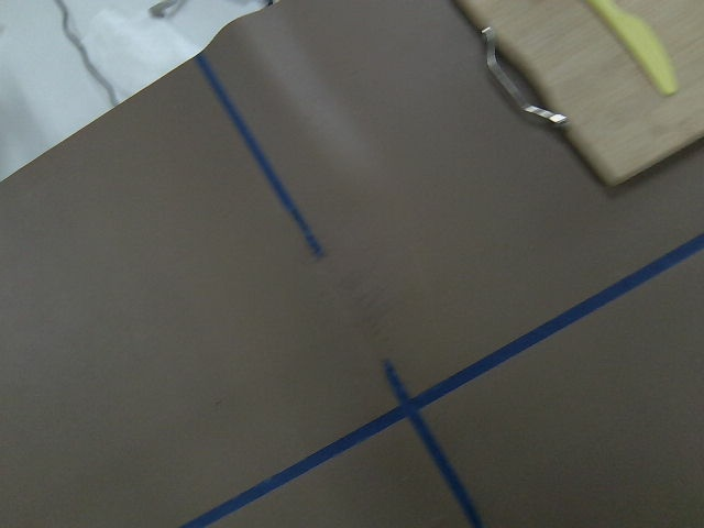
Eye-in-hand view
Query: Depth difference? the spot at <173, 116> vs. the spot at <437, 432>. Use cm. Tell me briefly.
Result: Close to 10.2 cm.
Query: depth from camera for the spot at <411, 103>
Use cm. Tell me briefly.
Result: The depth is 45.8 cm.
Query: Depth to the spot at <399, 464>, please. Use cm. Tell me briefly.
Result: Looks like 40.1 cm.
